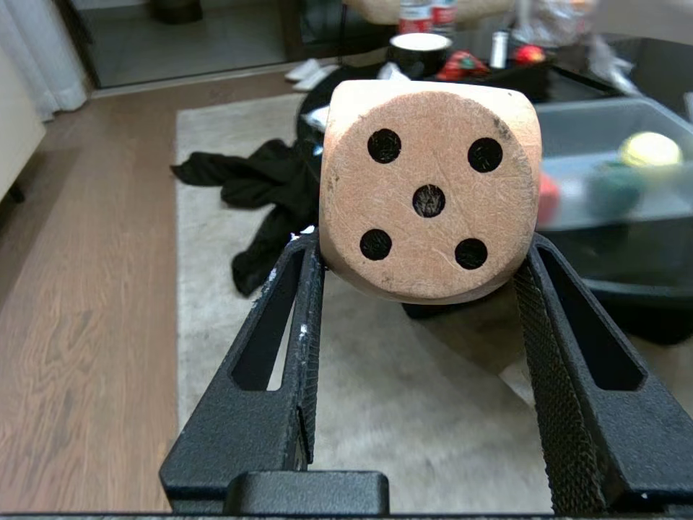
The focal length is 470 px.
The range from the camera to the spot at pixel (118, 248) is 125.4 centimetres.
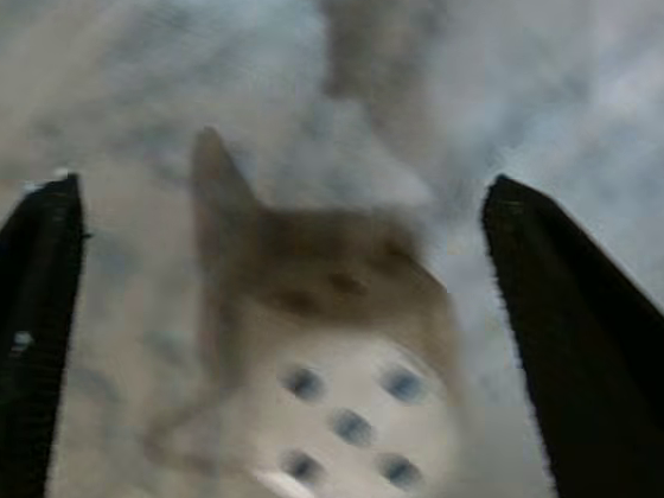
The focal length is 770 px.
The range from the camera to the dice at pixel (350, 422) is 17.6 centimetres.
